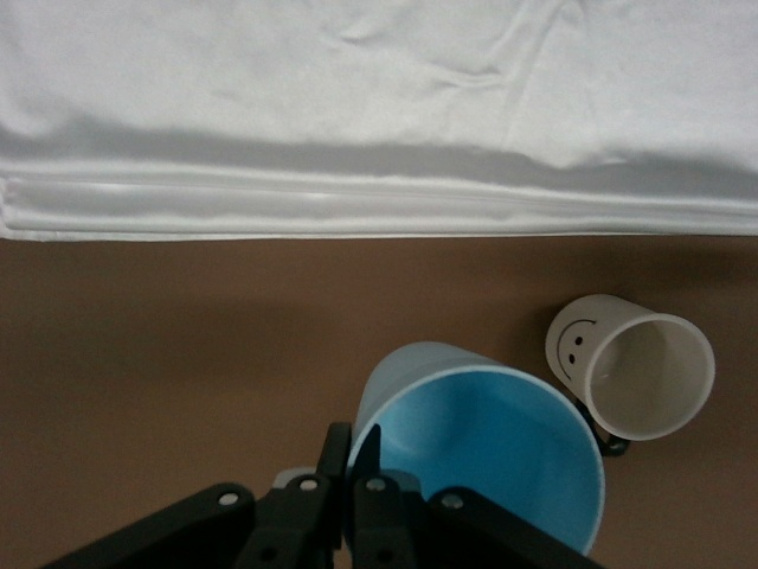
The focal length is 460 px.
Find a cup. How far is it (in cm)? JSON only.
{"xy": [637, 364], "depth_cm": 37.5}
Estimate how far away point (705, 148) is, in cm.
36.8
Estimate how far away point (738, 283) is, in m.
0.397
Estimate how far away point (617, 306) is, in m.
0.345
